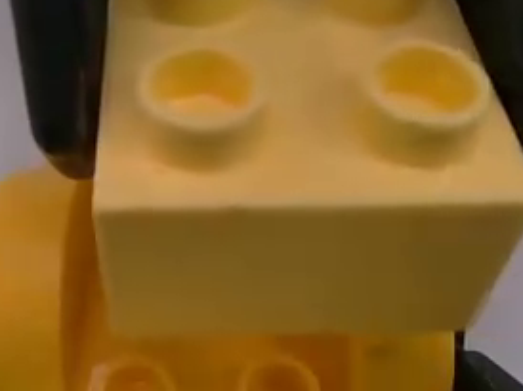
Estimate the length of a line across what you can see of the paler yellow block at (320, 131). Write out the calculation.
True span: about 3.3 cm
Opposite edges: (99, 133), (511, 130)
Apparent span = sqrt((511 - 99)^2 + (133 - 130)^2) = 412 px
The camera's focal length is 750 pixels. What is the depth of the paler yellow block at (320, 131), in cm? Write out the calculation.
Distance from the camera = focal length * true span / apparent span = 750 * 3.3 / 412 = 6.0 cm
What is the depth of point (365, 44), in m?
0.065
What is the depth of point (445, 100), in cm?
6.1
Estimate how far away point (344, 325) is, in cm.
6.8
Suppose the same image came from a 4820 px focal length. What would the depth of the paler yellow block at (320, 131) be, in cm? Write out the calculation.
Distance from the camera = focal length * true span / apparent span = 4820 * 3.3 / 412 = 38.6 cm
